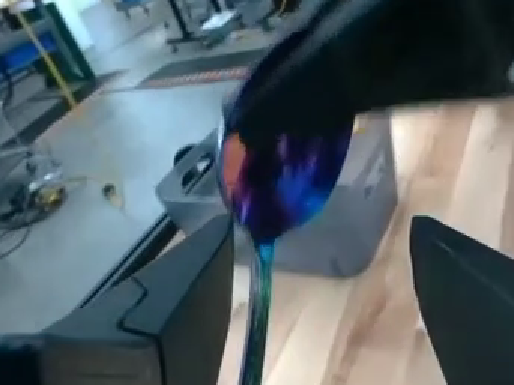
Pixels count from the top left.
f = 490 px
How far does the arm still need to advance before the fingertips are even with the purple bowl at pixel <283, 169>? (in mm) That'd be 43 mm.
